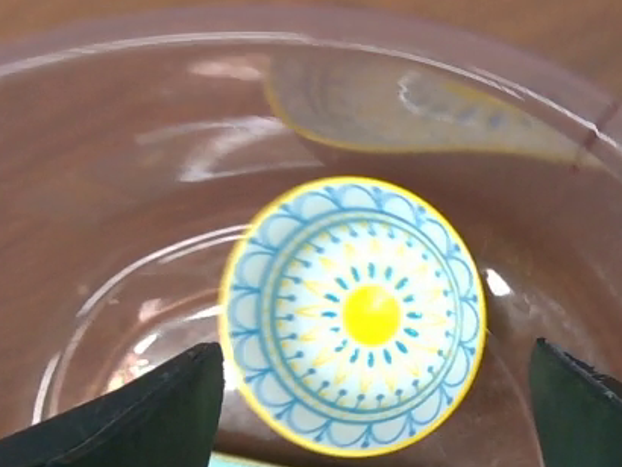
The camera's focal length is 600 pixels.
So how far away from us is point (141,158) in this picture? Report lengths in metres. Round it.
About 0.29 m
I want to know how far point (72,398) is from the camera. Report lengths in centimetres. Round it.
About 37 cm
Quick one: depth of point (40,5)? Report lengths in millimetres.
About 421 mm
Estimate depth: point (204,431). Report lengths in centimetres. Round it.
About 14 cm
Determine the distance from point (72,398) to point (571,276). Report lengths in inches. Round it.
About 12 in
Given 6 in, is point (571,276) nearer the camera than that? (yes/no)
No
